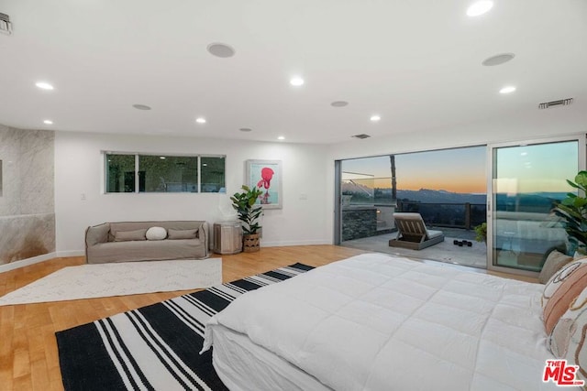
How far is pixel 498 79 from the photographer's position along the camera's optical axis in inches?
103

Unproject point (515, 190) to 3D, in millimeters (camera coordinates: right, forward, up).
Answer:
(3464, 3955, 72)

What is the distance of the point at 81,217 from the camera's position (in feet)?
16.4

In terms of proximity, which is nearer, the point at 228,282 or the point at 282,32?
the point at 282,32

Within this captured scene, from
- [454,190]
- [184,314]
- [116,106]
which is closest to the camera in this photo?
[184,314]

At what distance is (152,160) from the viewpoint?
17.8 ft

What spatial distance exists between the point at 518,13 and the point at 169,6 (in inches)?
89.1

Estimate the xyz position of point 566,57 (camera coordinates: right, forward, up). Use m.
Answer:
(2.36, 2.18, 1.20)

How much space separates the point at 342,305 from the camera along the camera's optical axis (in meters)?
1.44

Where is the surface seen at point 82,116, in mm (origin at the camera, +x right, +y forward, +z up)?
(-3261, 3900, 1217)

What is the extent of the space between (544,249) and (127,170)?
7.48 m

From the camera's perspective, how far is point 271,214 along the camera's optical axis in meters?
5.92

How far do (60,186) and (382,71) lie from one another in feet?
19.6

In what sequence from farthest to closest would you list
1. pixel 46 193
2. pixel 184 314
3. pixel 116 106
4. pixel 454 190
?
pixel 454 190
pixel 46 193
pixel 116 106
pixel 184 314

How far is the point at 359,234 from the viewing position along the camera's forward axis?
7.28m

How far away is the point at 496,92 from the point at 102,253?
6250mm

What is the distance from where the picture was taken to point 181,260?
460 cm

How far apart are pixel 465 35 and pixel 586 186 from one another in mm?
2761

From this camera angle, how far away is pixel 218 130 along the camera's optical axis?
4.79 metres

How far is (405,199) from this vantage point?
822 cm

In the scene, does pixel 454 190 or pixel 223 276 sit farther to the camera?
pixel 454 190

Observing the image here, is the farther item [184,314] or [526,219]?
[526,219]

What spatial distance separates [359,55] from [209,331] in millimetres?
2478
